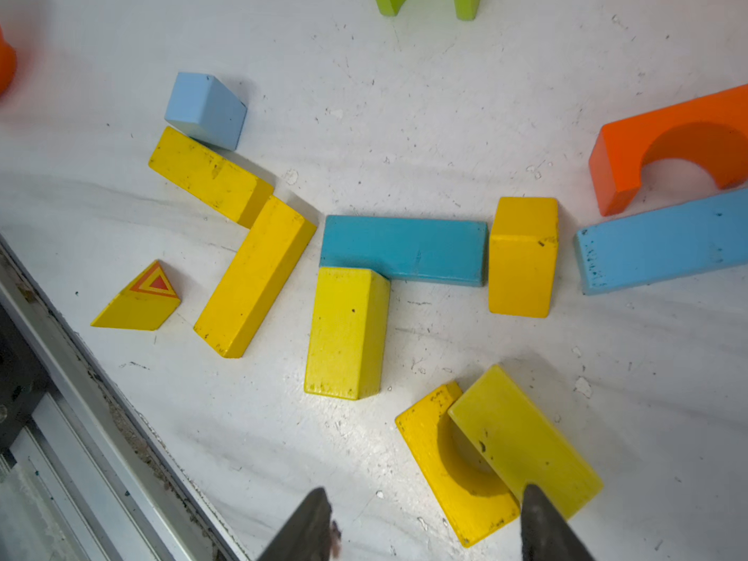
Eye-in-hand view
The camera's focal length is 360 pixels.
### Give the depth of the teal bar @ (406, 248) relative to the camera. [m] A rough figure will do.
0.18 metres

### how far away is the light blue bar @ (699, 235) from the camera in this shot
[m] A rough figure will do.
0.15 metres

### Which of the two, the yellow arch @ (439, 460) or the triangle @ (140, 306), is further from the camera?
the triangle

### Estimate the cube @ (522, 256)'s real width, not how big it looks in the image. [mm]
30 millimetres

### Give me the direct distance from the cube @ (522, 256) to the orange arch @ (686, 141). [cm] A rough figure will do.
8 centimetres

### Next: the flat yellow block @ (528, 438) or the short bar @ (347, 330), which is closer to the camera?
the flat yellow block

